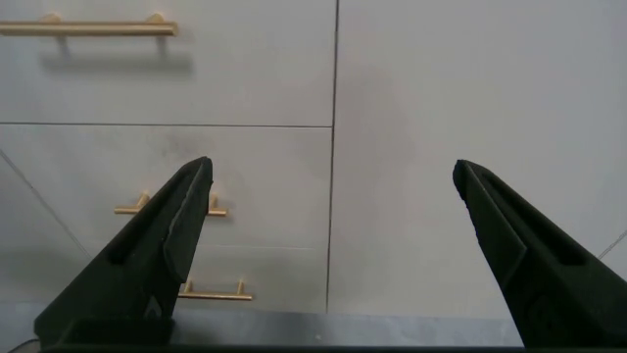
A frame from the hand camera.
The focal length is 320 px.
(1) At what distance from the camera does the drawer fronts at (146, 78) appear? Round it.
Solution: Roughly 12 in
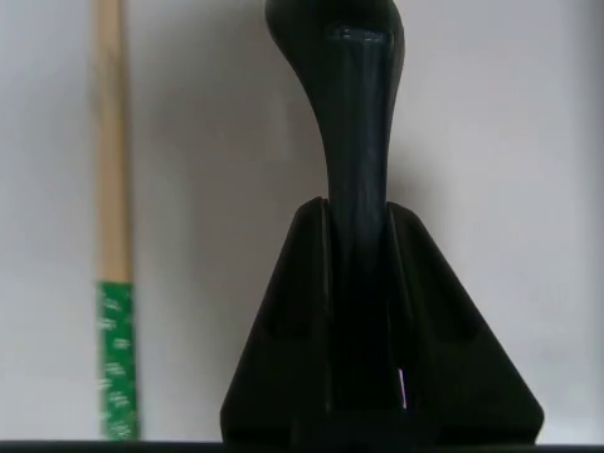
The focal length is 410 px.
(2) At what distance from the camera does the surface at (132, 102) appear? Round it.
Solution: Roughly 7 in
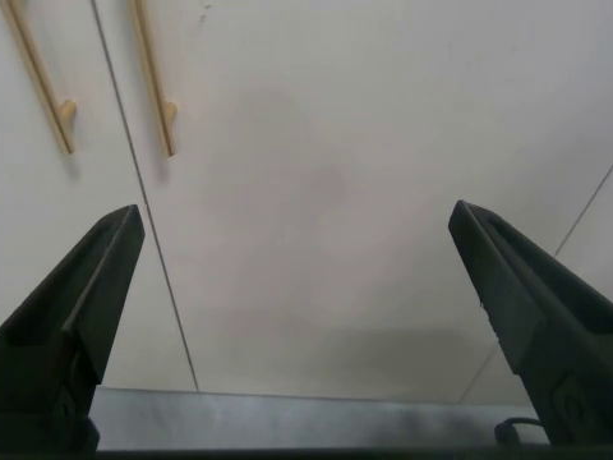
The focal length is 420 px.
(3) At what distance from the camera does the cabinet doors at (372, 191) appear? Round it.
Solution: Roughly 15 in
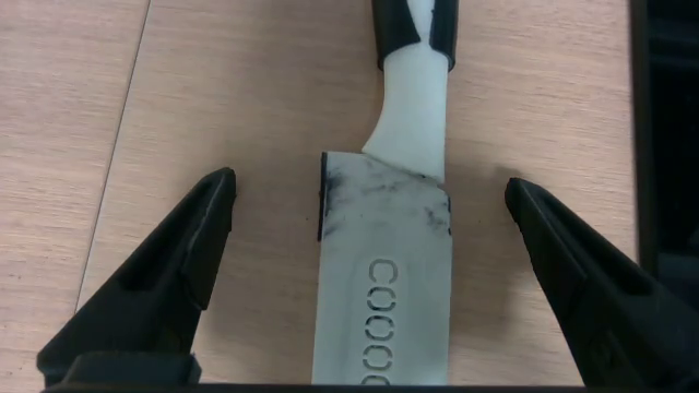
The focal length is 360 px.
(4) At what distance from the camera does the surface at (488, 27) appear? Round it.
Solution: Roughly 6 in
